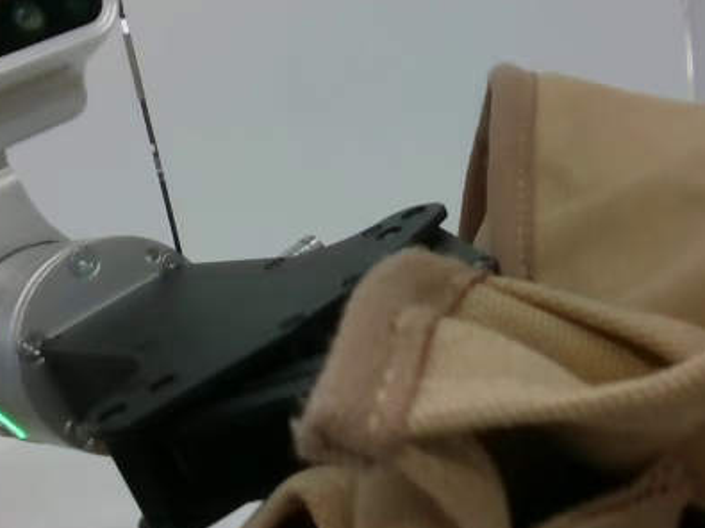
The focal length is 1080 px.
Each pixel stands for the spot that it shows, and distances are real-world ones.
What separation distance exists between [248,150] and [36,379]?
0.532 meters

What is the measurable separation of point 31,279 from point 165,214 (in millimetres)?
522

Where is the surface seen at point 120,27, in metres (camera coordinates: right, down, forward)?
(-0.152, -0.155, 0.721)

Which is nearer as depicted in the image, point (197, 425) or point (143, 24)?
point (197, 425)

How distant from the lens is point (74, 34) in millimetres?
282

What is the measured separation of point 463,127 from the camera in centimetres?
78.4

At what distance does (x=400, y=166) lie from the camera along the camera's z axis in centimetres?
78.5

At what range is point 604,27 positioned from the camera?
77.7 cm

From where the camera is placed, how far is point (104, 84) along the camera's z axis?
731 millimetres

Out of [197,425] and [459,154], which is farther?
[459,154]

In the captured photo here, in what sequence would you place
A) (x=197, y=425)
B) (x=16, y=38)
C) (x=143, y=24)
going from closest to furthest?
(x=197, y=425)
(x=16, y=38)
(x=143, y=24)

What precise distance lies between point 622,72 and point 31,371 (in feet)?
2.076

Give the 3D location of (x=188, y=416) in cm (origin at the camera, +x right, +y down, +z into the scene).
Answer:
(-2.8, 2.6, 18.4)

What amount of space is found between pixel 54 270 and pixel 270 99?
515 millimetres

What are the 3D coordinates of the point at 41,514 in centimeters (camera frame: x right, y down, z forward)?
(-17.0, 13.8, 61.2)

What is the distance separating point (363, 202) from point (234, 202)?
9.3 centimetres

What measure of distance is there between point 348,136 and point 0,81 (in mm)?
507

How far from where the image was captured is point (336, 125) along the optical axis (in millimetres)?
768

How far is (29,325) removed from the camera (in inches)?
9.61

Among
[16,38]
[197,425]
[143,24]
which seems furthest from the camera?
[143,24]

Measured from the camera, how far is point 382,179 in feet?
2.578

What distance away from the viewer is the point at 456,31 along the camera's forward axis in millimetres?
760
